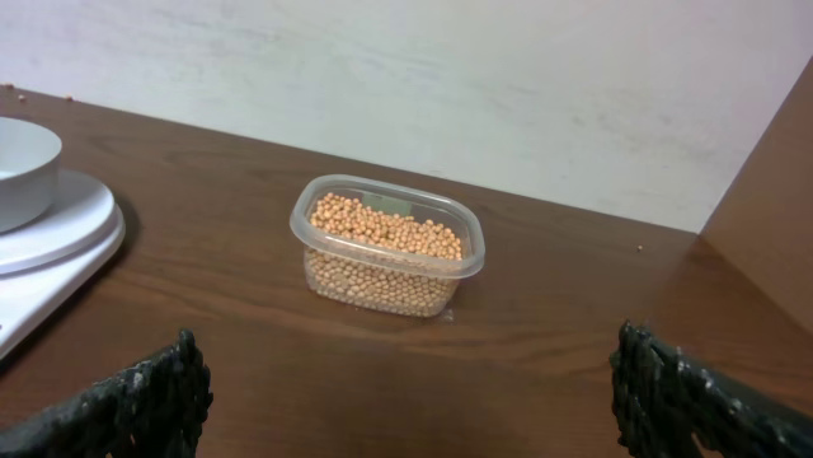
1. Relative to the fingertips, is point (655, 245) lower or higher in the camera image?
In the camera image, point (655, 245) appears higher than the fingertips.
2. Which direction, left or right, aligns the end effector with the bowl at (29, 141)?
I'm going with left.
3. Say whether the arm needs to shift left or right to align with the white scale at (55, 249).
Confirmed: left.
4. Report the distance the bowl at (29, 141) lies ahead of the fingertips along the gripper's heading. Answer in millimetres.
About 228 millimetres along the axis.
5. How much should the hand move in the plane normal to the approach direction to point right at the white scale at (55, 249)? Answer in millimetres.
It's 235 millimetres left and 57 millimetres down.
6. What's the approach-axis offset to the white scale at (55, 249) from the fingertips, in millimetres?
170 millimetres or so.
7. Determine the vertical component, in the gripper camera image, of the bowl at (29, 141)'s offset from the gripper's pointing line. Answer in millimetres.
It's 3 millimetres up.
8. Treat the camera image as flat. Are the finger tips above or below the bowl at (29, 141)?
The finger tips appear below the bowl at (29, 141) in the camera image.
